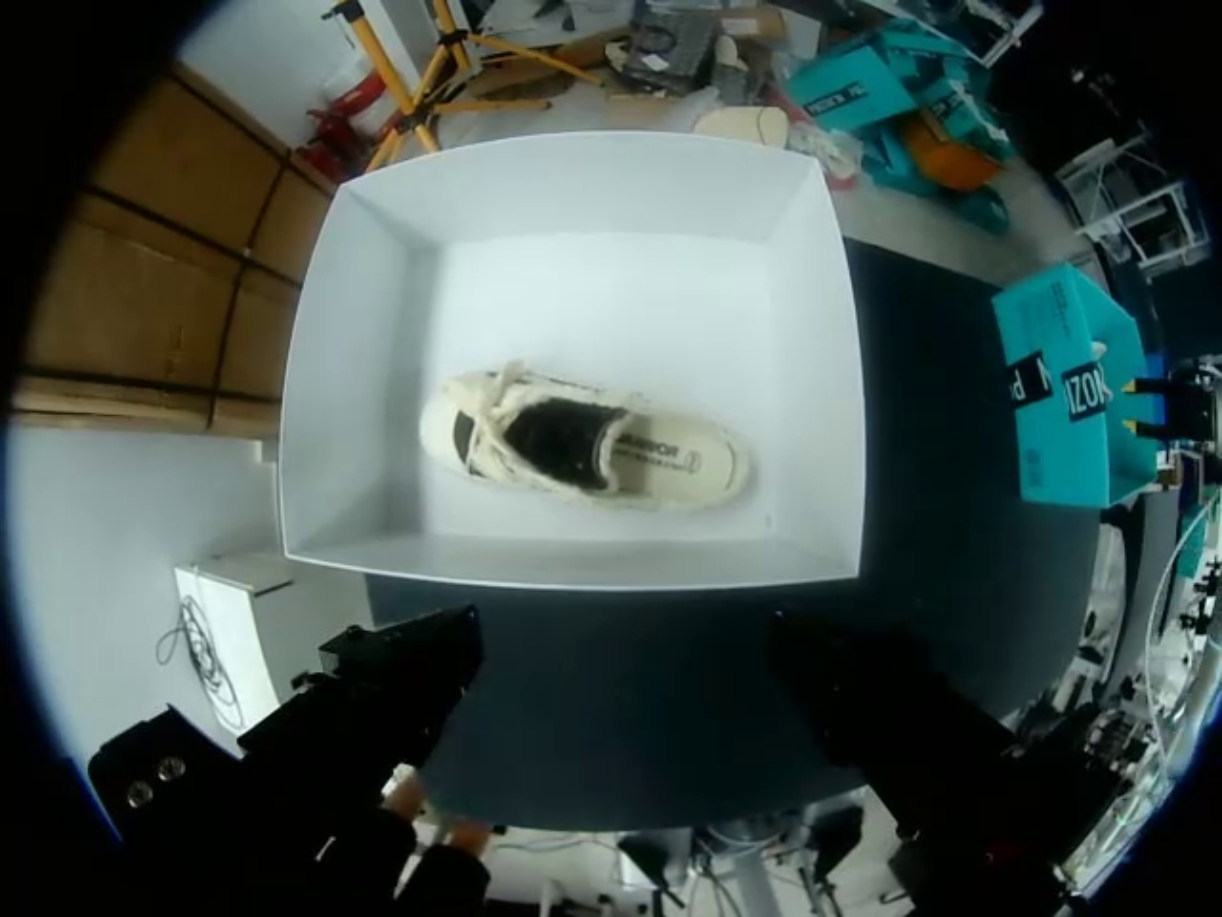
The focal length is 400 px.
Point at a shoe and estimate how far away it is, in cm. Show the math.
Pixel: (520, 428)
Opposite edges: (571, 498), (597, 388)
Apparent size = sqrt((597 - 571)**2 + (498 - 388)**2) = 113 px
Physical size ~ 7.4 cm
Distance = focal length * physical size / apparent size = 400 * 7.4 / 113 = 26.2 cm
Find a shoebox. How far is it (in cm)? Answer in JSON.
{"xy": [617, 258], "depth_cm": 34.1}
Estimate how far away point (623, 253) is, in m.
0.341
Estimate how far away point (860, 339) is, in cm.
34.5
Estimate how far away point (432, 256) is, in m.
0.341
